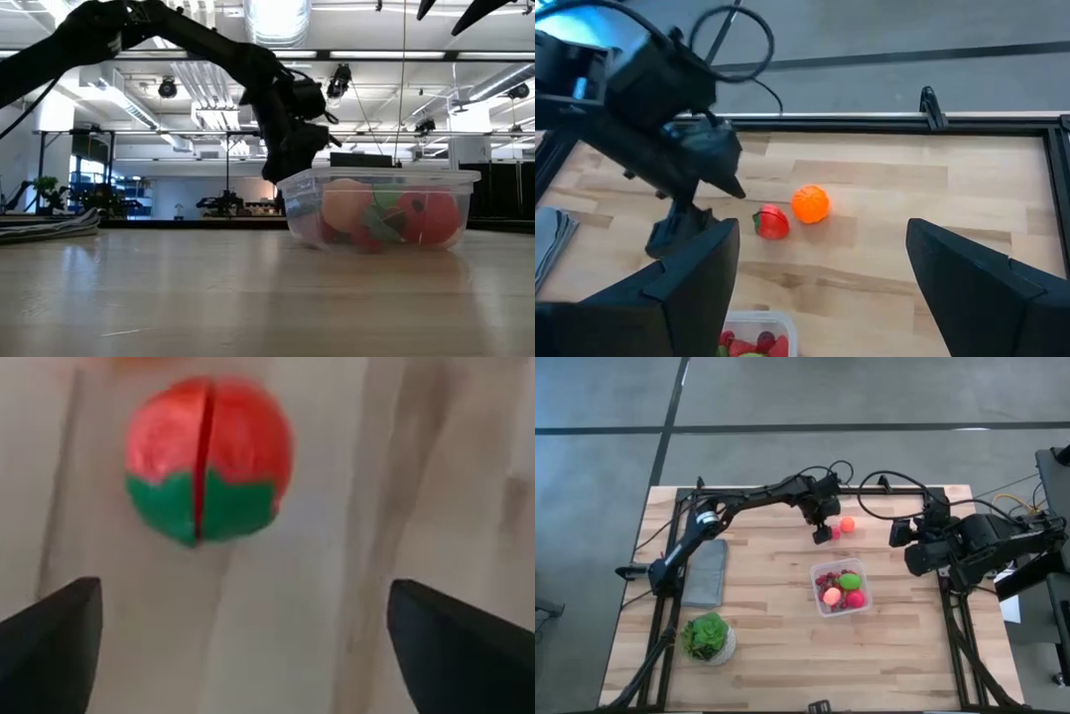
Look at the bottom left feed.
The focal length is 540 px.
Give your best guess for how wide the red-and-green toy fruit at pixel column 208, row 461 is.
[a] 20mm
[b] 5mm
[c] 9mm
[d] 41mm

[d]

